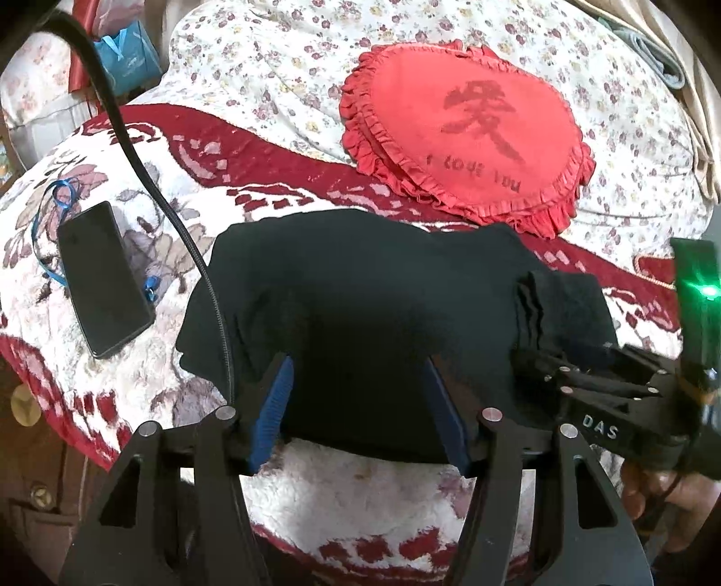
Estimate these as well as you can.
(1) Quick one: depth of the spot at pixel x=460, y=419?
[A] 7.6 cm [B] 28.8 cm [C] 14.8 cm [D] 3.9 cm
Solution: A
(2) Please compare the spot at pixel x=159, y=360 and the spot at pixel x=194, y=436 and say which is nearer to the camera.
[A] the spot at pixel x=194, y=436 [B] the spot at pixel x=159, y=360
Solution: A
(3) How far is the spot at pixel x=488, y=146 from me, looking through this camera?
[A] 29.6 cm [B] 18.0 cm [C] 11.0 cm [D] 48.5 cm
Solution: A
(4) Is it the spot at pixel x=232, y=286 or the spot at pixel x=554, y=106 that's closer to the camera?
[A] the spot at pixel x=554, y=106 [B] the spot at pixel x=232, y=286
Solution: B
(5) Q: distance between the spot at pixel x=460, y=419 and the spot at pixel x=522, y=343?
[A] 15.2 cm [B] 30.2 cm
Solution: A
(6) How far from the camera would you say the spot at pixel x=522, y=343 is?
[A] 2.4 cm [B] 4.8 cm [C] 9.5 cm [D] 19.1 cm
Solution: D
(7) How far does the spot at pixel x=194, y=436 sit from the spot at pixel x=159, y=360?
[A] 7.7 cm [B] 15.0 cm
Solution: B
